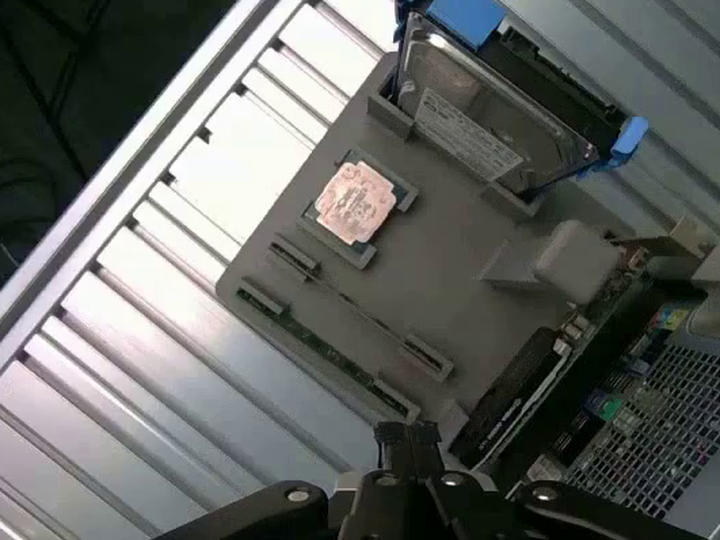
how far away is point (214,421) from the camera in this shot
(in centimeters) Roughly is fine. 37 cm
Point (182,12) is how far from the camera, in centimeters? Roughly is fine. 118 cm
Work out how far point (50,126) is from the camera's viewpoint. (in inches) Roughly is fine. 44 in
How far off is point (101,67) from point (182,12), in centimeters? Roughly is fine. 21 cm
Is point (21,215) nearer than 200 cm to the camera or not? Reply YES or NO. YES
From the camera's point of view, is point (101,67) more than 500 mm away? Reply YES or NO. YES
